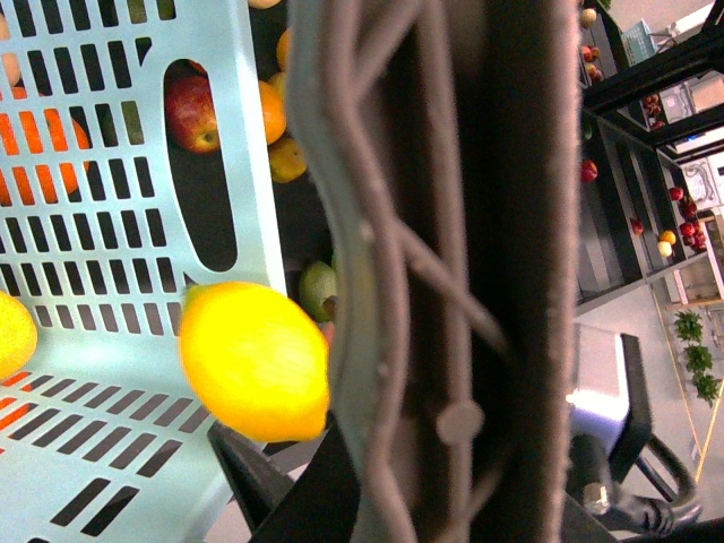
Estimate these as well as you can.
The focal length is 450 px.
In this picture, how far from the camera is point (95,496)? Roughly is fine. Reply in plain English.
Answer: Point (95,496) appears at a camera distance of 19 cm.
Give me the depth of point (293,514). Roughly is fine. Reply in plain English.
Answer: From the lens, point (293,514) is about 6 cm away.
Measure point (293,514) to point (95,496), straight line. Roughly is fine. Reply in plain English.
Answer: distance from point (293,514) to point (95,496) is roughly 18 cm
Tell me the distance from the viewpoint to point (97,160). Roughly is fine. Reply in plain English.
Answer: Seen from the camera, point (97,160) lies at a depth of 22 cm.
